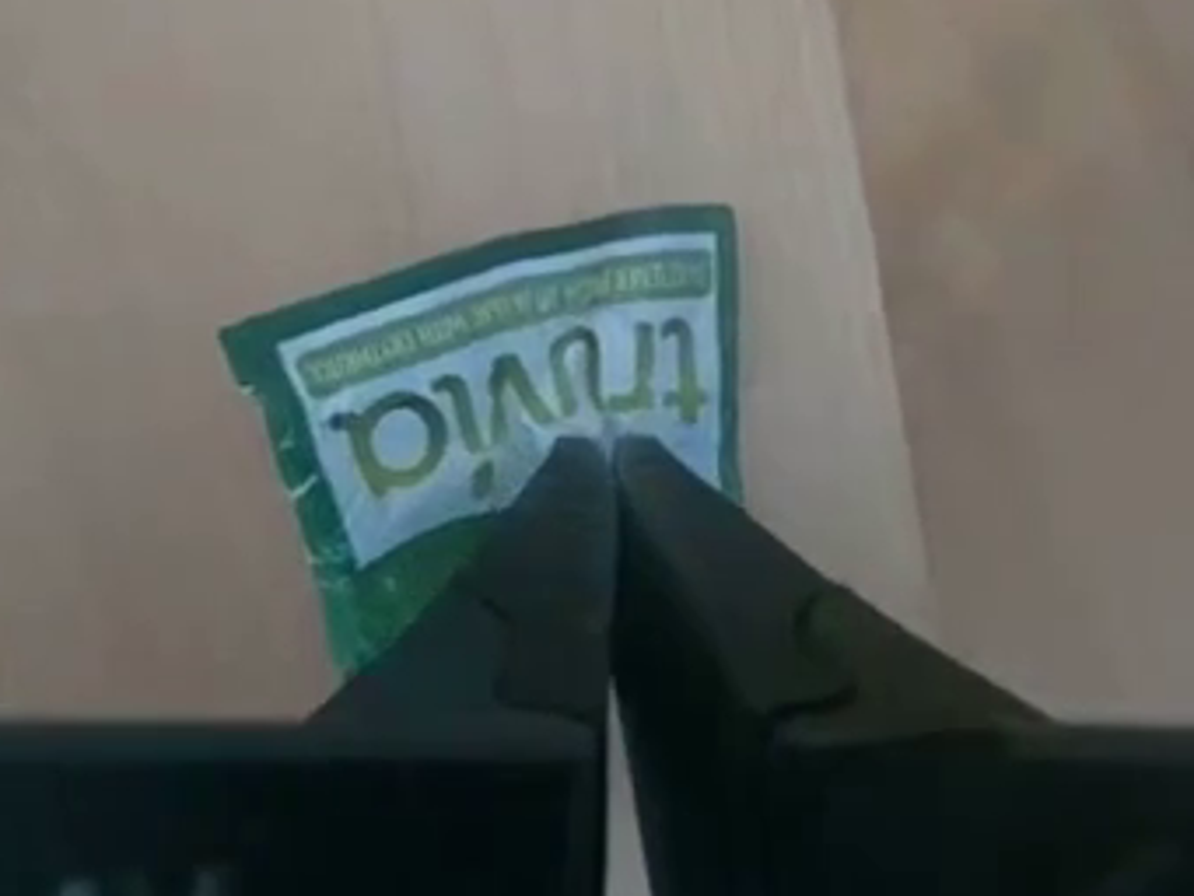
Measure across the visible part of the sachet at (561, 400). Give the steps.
Actual size: about 4.5 cm
Endpoints: (296, 495), (738, 337)
Apparent size = sqrt((738 - 296)^2 + (495 - 337)^2) = 469 px
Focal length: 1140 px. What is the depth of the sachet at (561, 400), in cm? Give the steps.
Distance = focal length * actual size / apparent size = 1140 * 4.5 / 469 = 10.9 cm
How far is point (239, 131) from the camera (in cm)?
11.3
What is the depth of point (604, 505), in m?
0.087
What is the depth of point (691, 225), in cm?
11.2
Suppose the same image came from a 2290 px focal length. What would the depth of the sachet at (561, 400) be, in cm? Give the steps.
Distance = focal length * actual size / apparent size = 2290 * 4.5 / 469 = 22.0 cm
